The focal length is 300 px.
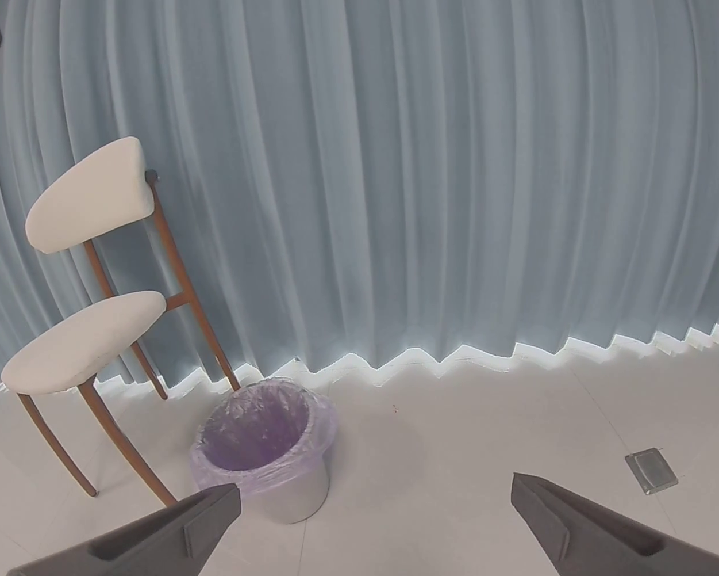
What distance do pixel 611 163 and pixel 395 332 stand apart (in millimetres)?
812

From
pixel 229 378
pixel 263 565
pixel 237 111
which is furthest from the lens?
pixel 229 378

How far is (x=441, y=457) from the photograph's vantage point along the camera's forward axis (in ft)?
2.022

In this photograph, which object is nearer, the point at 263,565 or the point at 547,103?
the point at 263,565

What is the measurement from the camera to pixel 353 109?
24.67 inches

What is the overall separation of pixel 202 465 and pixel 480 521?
1.774 feet

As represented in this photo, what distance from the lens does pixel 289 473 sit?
40.5 cm

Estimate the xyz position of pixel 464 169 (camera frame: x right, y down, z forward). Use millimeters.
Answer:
(257, -305, 718)

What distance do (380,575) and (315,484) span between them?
217 mm

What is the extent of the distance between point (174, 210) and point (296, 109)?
0.447 m

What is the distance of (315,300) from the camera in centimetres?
87.4

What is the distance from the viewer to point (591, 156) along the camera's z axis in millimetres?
635

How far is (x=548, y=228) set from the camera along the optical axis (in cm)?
74.9

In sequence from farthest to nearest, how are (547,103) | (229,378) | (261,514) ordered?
(229,378) > (547,103) > (261,514)

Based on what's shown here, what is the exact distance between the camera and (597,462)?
1.632 feet

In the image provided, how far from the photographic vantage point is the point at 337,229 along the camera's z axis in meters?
0.836

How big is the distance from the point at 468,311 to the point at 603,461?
580 millimetres

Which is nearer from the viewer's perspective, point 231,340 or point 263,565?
point 263,565

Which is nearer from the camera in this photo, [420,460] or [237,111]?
[420,460]

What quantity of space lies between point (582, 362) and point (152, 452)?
1.453 m

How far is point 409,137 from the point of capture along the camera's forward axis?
73.0 centimetres

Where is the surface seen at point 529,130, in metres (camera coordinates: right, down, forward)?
(0.396, -0.394, 0.628)

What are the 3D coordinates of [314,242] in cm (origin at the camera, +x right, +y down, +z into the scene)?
(-12.3, -12.6, 82.5)
